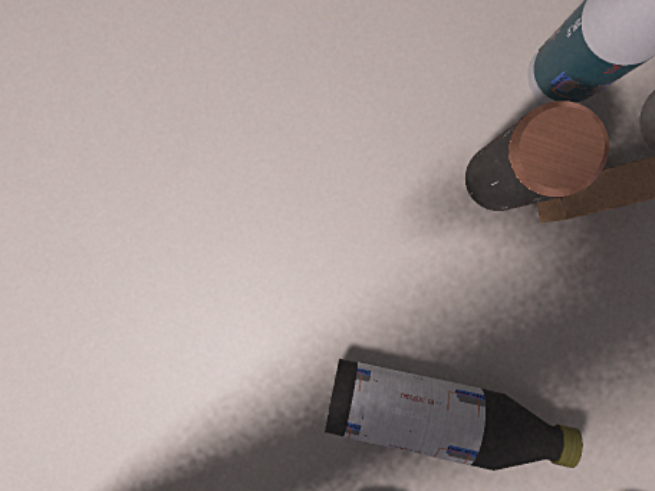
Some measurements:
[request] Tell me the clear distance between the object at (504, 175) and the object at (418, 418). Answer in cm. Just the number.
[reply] 13.7
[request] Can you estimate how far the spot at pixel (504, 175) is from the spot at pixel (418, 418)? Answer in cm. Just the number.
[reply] 18.0
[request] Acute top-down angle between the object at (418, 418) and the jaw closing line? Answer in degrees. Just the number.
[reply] 11
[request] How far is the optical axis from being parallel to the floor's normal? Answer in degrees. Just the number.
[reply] 3
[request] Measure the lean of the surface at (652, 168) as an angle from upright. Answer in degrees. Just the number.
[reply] 90
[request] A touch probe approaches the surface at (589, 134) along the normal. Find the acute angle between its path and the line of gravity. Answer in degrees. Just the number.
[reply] 0
